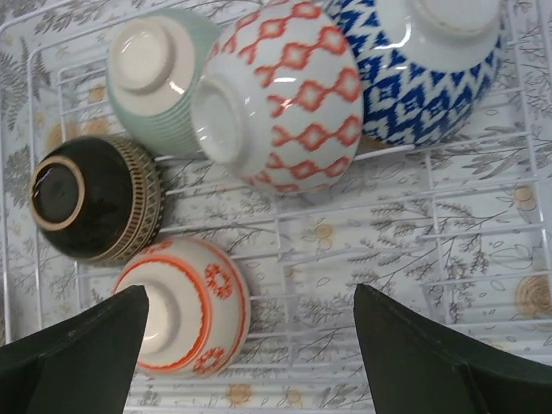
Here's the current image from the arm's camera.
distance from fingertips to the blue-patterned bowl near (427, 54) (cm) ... 15
